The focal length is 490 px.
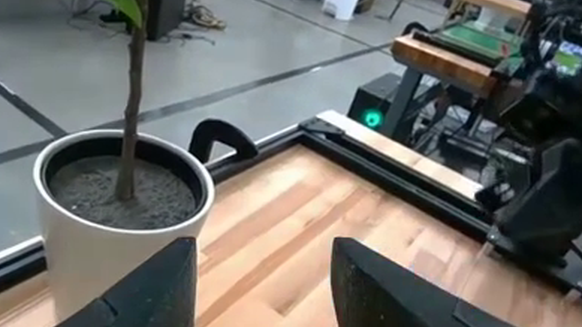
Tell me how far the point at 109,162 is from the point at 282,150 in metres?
0.40

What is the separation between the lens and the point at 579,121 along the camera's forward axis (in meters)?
0.41

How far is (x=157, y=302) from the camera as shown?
0.07 meters

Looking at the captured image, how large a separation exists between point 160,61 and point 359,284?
3567 mm

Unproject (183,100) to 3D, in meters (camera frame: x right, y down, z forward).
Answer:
(-0.682, -0.396, 3.003)

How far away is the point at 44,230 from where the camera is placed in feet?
1.06

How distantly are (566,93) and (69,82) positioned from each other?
2.90 metres

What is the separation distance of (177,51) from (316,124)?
311.8cm

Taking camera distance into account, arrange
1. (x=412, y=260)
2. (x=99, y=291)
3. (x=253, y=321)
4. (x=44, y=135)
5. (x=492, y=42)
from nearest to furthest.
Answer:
1. (x=99, y=291)
2. (x=253, y=321)
3. (x=412, y=260)
4. (x=492, y=42)
5. (x=44, y=135)

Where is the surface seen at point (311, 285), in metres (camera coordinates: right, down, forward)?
(0.021, 0.131, 0.523)

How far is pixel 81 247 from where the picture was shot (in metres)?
0.30

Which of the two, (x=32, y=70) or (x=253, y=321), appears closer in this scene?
(x=253, y=321)

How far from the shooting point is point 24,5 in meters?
3.70

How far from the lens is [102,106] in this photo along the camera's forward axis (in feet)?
8.80

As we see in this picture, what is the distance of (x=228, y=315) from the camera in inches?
17.76

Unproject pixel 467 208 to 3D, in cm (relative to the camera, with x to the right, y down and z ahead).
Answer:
(25.7, 6.7, 75.5)

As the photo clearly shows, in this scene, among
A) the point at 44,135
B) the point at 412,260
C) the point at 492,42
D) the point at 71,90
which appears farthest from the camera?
the point at 71,90

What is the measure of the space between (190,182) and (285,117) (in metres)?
2.83

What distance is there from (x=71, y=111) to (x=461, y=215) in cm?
236.2

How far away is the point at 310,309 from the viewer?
492 millimetres

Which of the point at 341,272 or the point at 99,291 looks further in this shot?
the point at 99,291

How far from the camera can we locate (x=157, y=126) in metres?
2.65

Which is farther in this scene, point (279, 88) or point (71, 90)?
point (279, 88)
